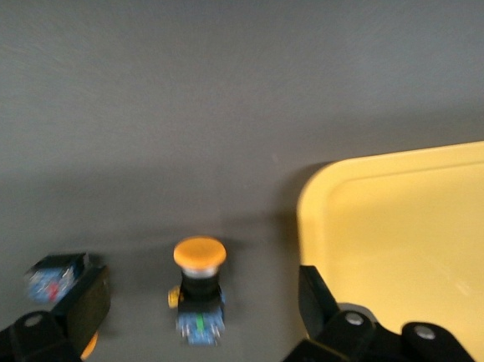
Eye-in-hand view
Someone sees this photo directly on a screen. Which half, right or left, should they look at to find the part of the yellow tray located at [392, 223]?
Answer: right
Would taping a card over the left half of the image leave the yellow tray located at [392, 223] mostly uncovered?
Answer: yes
